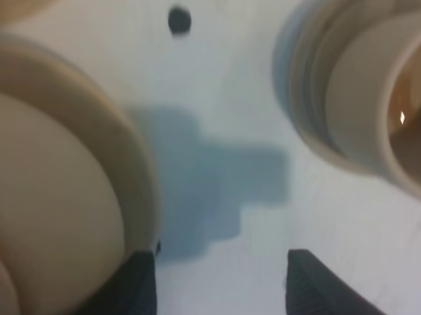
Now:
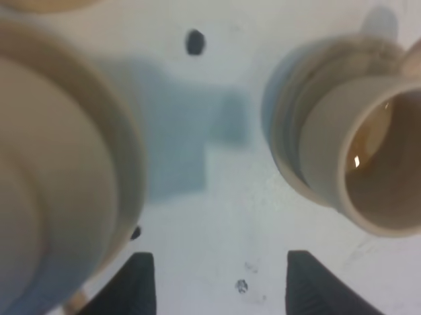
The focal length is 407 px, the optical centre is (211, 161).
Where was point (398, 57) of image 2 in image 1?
out of view
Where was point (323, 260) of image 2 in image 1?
[380, 238]
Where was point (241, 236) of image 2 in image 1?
[279, 227]
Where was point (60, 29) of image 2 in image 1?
[26, 38]
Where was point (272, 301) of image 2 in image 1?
hidden
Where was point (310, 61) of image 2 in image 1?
[320, 10]
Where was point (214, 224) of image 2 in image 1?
[245, 220]
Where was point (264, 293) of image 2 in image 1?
hidden
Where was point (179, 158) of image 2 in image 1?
[190, 155]
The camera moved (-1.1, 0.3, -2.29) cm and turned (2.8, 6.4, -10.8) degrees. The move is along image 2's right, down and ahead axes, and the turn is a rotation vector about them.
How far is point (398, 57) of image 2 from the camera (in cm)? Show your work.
Same point in image 1: out of view, so can't triangulate
Depth by eye: about 17.0 cm
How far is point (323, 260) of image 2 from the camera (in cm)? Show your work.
Same point in image 1: (380, 238)
Lens distortion: small
With the camera's turn undone = (380, 238) rotated by (-2.8, -6.4, 10.8) degrees = (312, 281)
Parallax in y = 281 - 260 = 21 px
Pixels from centre = 281 - 161 = 120 px
Depth = (focal length * move down - pixels from centre * move ahead) / parallax = (407 * 0.3 - 120 * (-2.29)) / 21 = (122.1 - (-274.8)) / 21 = 396.9 / 21 = 18.9 cm
